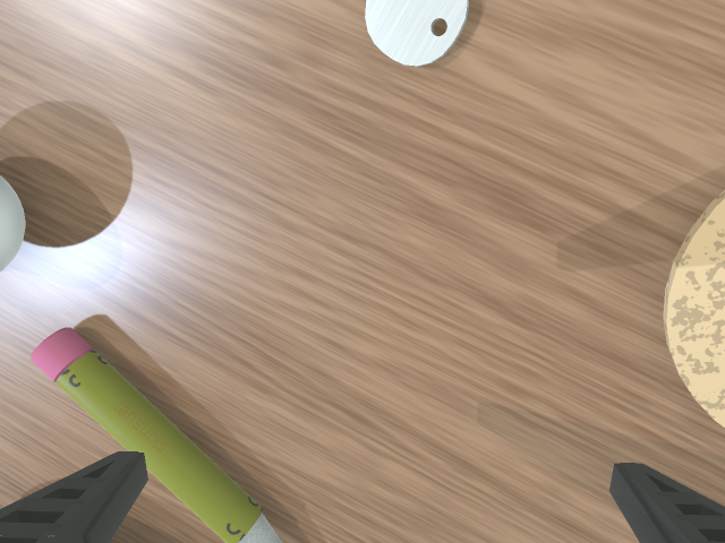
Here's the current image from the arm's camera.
[request] From the camera's point of view, is the marker at pixel column 152, row 438 or the spot at column 566, row 317 farther away?
[reply] marker at pixel column 152, row 438
[request] Estimate the real-world distance between the marker at pixel column 152, row 438 and the spot at column 420, row 187. Report lengths in cm.
[reply] 13.8
[request] Of the spot at column 69, row 145 and the spot at column 641, row 59, which is a longer way from the camera?
[reply] spot at column 69, row 145
[request] depth from camera for the spot at column 420, row 187
Report lengths in cm.
[reply] 14.2
[request] How far is the spot at column 631, row 224 from me, looking through this camera in cm?
[reply] 12.9
